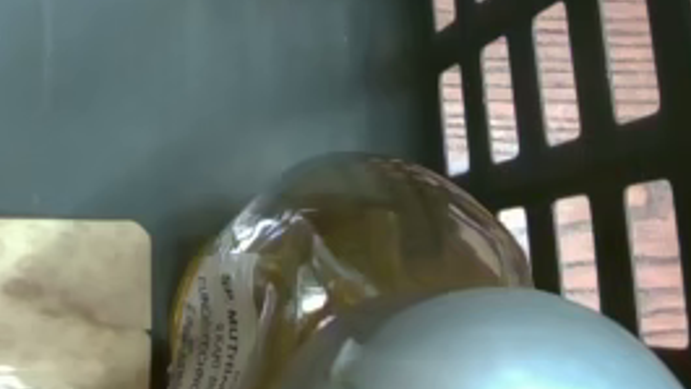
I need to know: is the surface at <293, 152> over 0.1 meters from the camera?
yes
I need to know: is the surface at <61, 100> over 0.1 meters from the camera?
yes
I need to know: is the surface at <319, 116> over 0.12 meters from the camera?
yes
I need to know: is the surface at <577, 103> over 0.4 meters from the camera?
no
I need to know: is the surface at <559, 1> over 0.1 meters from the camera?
yes
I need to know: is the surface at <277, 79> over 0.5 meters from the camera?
no
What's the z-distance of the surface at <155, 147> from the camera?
It's about 0.216 meters away.
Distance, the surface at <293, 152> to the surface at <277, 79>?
About 0.020 meters, straight-line.
